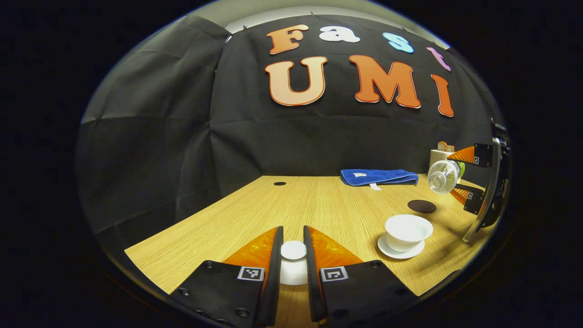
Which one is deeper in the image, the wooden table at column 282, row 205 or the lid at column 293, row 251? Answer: The wooden table.
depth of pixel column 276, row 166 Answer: 76.7cm.
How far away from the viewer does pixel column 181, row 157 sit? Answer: 47.6cm.
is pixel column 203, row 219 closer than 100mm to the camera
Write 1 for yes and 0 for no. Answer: 0
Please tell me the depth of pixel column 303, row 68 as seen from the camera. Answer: 56.7cm.
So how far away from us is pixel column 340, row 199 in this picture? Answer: 45.7cm.
